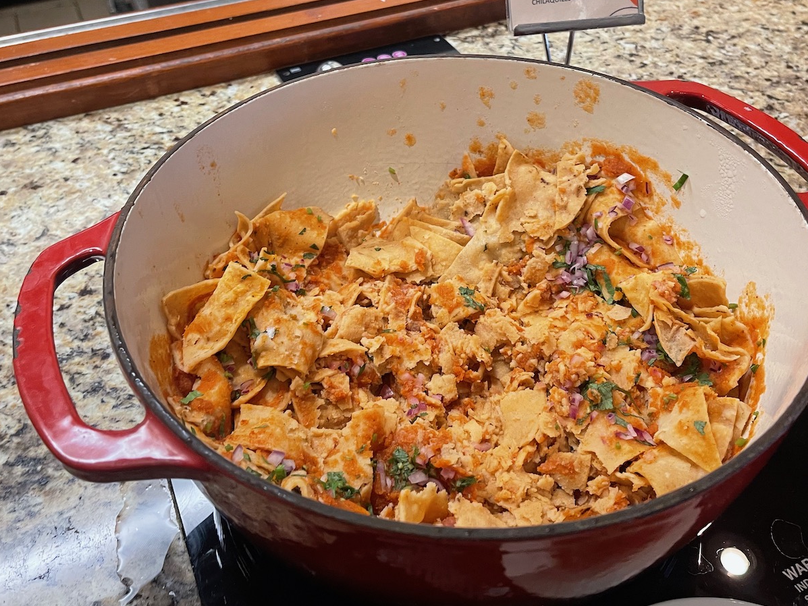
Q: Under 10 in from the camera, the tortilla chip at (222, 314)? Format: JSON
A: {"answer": false}
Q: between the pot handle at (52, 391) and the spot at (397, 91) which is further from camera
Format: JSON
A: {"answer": "spot at (397, 91)"}
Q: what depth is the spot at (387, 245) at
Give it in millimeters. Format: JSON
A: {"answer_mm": 529}
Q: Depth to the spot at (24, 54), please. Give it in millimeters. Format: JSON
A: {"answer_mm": 654}
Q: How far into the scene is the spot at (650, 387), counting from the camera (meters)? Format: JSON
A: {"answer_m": 0.447}
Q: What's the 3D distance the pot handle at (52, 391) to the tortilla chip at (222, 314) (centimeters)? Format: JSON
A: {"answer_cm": 12.1}
